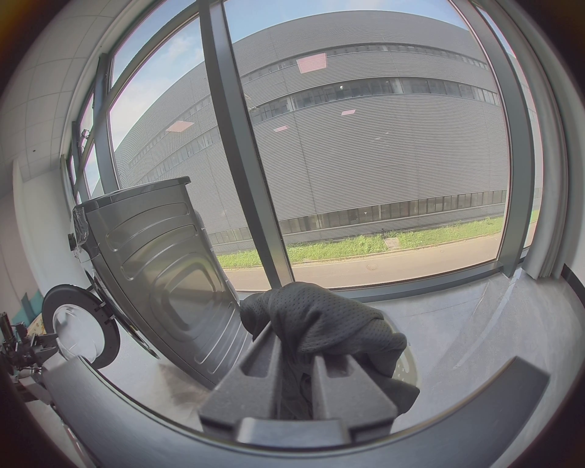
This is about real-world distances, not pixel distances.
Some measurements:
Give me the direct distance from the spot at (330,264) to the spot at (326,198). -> Just about 38.0cm.
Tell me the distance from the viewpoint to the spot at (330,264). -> About 88.3cm from the camera.
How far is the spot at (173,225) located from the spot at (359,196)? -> It comes to 76.5cm.
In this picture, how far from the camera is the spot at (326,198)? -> 73.3cm.
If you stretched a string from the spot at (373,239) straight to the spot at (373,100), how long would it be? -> Best guess: 65.6cm.
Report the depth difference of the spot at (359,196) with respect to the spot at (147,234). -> by 33.8cm
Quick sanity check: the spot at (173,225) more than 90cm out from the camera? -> nope
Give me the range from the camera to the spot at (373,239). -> It's about 76.9cm away.
